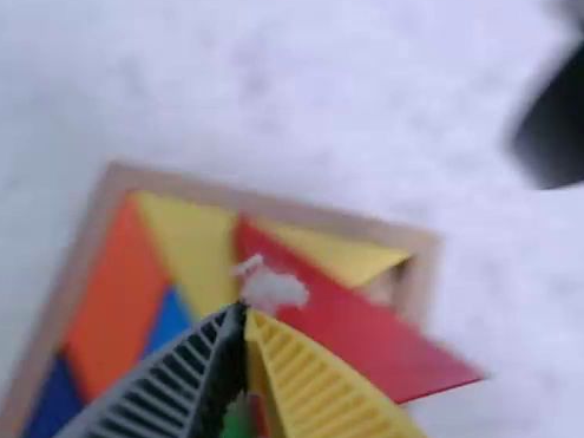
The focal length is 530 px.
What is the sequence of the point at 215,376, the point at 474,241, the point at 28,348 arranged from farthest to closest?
the point at 474,241 → the point at 28,348 → the point at 215,376

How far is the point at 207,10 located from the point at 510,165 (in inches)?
5.28

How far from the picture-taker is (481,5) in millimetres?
228

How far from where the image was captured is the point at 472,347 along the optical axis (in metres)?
0.177

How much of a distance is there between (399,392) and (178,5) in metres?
0.170

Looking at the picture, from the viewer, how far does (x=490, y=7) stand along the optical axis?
8.98 inches

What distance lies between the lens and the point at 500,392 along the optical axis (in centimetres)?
17.2

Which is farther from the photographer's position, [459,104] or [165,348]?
[459,104]

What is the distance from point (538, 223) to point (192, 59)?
0.143 m

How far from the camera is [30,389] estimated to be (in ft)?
0.504

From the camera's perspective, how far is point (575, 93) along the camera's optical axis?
0.290 feet

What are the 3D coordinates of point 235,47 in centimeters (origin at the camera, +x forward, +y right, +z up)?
(21.3, -2.3, 6.8)

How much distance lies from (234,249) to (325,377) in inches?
3.14

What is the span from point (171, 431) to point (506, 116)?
0.583 feet

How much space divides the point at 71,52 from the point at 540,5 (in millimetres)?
194

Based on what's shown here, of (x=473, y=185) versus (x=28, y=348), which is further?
(x=473, y=185)

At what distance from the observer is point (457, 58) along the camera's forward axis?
21.8 centimetres

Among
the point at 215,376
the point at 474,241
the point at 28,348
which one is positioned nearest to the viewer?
the point at 215,376

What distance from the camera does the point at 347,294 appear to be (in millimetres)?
167

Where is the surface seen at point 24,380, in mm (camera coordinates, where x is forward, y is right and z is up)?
(154, -79, -48)

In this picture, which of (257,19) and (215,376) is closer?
(215,376)

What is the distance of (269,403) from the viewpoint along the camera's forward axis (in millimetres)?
100

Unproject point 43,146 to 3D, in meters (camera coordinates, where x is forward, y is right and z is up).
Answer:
(0.192, -0.090, 0.026)
